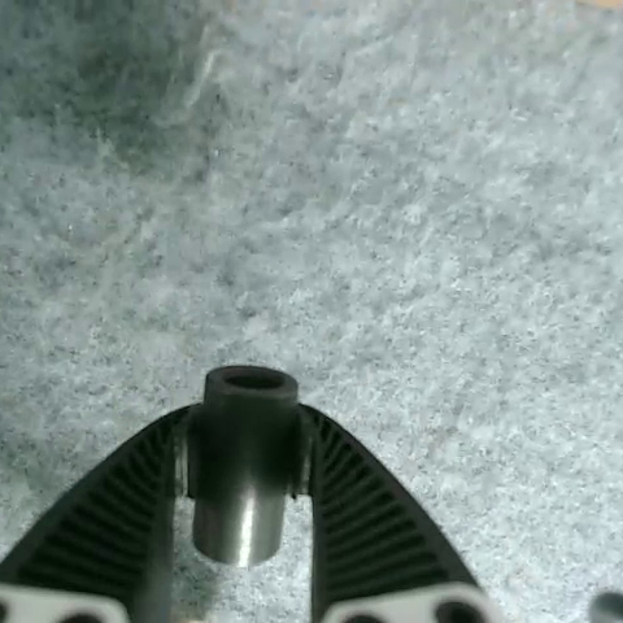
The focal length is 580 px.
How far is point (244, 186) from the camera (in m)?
0.210
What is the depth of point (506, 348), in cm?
22.4
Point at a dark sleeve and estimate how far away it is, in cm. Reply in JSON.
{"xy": [243, 457], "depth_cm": 11.4}
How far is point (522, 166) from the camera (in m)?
0.213
